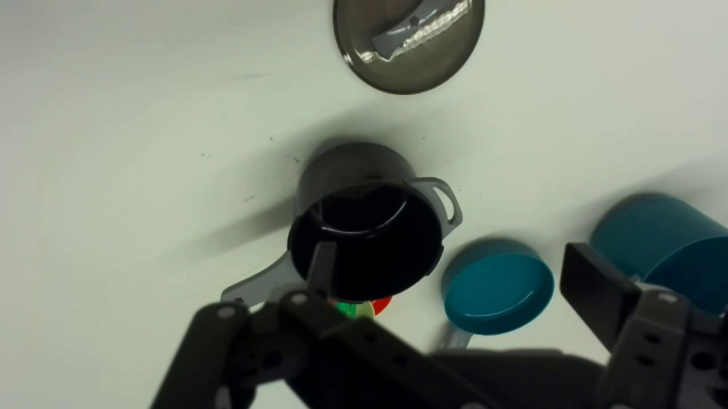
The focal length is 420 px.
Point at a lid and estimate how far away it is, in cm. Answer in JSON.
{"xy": [416, 70], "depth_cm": 33.2}
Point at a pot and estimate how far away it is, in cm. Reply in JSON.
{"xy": [375, 250], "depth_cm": 38.1}
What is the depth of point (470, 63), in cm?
33.6
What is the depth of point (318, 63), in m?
0.325
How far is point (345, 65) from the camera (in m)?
0.328
